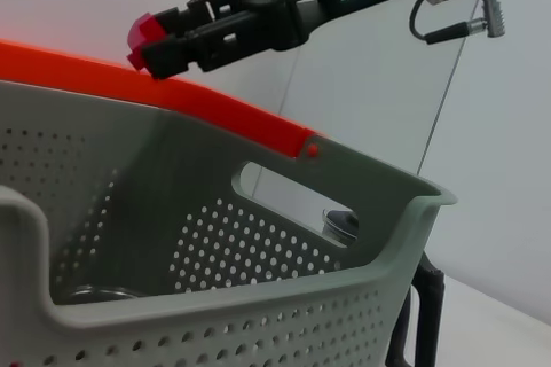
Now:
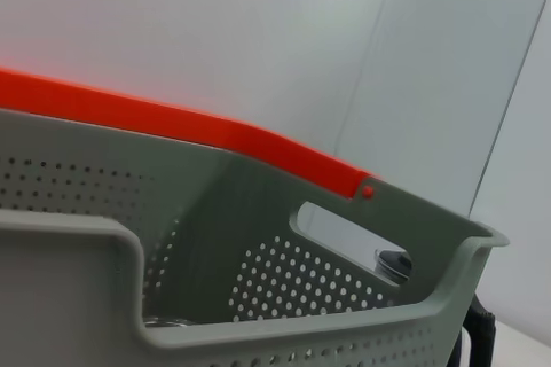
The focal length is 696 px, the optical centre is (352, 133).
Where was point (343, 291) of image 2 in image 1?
[288, 254]
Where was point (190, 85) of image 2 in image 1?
[121, 39]
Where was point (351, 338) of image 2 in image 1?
[293, 306]
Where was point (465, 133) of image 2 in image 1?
[414, 90]
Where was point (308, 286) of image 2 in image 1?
[253, 249]
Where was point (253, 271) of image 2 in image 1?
[195, 235]
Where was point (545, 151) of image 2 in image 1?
[493, 107]
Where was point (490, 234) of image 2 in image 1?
[439, 192]
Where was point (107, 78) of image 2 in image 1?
[26, 32]
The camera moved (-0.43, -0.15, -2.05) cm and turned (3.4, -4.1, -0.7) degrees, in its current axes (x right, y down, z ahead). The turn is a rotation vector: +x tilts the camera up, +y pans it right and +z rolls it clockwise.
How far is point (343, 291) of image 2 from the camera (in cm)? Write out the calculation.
Same point in image 1: (288, 254)
Lens distortion: small
With the camera's turn undone = (288, 254) rotated by (-3.4, 4.1, 0.7) degrees = (336, 296)
Parallax in x = 336 − 343 = -7 px, too small to triangulate
Estimated depth ≈ 49.4 cm
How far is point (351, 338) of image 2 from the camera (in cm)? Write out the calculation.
Same point in image 1: (293, 306)
Lens distortion: small
With the camera's turn undone = (293, 306) rotated by (-3.4, 4.1, 0.7) degrees = (340, 349)
Parallax in x = 340 − 351 = -11 px
Pixels from centre = 340 − 352 = -12 px
Depth = (focal length × move right − pixels from centre × move ahead) / parallax = (696 × (-0.43) − (-12) × (-2.05)) / (-11) = (-299.28 − 24.6) / (-11) = -323.88 / (-11) = 29.4 cm
